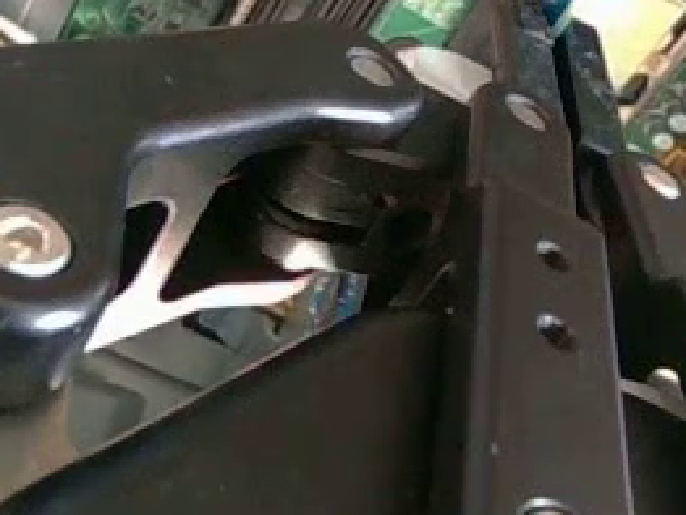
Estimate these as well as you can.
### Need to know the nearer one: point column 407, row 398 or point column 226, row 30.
point column 407, row 398

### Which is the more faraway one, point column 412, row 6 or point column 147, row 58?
point column 412, row 6

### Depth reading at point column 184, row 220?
10.3cm

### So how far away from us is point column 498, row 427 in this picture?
7.5cm

